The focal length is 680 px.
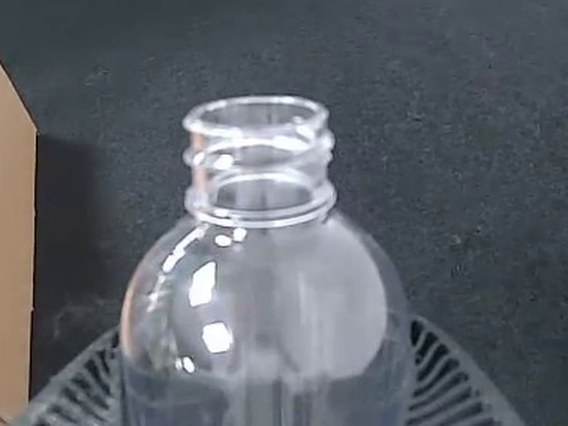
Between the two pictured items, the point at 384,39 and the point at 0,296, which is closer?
the point at 0,296

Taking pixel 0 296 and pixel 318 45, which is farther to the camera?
pixel 318 45

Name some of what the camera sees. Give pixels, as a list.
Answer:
- bottle [254,294]

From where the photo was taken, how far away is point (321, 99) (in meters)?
0.28

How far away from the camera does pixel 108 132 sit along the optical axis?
293 mm

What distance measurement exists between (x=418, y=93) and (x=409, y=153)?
31 millimetres

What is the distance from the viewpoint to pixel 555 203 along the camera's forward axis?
0.24 m

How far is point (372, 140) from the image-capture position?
0.871 ft

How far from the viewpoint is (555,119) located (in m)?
0.26

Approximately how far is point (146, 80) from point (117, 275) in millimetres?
101

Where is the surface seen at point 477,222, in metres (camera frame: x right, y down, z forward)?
(0.067, 0.003, 0.237)

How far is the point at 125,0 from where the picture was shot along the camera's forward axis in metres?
0.34

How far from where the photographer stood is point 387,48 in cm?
29.2

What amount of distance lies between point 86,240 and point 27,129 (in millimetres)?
62

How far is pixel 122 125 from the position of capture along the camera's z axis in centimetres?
29.5

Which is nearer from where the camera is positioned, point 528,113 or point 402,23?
point 528,113

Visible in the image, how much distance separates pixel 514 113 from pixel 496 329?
0.294ft

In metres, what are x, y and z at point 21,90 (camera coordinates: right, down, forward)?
(-0.123, -0.057, 0.319)
